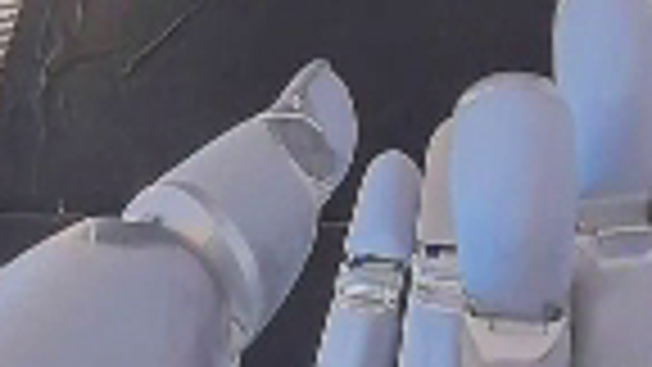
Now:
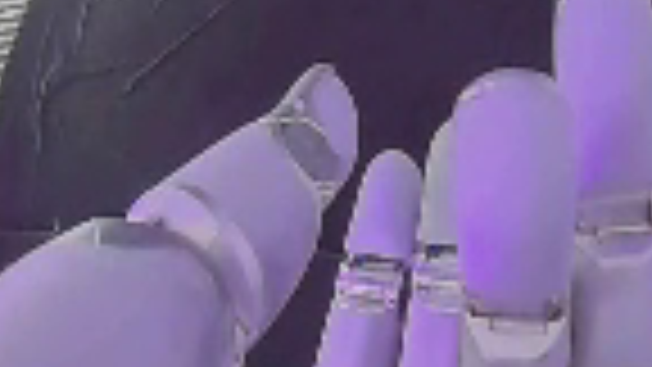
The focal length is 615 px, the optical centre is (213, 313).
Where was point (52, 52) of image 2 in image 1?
[52, 35]
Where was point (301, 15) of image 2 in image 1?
out of view
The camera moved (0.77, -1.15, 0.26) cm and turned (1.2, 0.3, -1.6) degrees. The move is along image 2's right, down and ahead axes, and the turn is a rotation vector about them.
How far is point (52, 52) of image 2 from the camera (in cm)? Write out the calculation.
Match in image 1: (52, 35)
Lens distortion: too large to triangulate
Estimated depth: about 117.6 cm
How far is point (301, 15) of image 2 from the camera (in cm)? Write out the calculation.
Match in image 1: out of view, so can't triangulate
Estimated depth: about 93.0 cm
